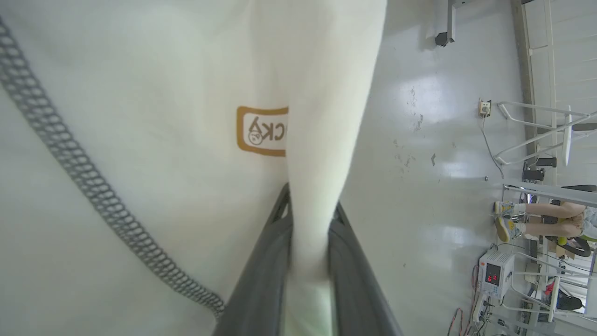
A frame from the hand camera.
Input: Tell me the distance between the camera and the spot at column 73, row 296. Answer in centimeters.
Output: 9 cm
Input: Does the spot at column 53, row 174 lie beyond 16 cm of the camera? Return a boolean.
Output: False
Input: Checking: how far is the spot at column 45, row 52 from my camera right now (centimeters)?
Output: 8 cm
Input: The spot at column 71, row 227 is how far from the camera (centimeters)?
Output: 9 cm
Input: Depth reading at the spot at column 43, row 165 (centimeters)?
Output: 8 cm
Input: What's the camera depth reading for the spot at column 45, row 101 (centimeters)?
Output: 8 cm
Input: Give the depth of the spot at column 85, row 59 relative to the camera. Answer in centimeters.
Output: 9 cm
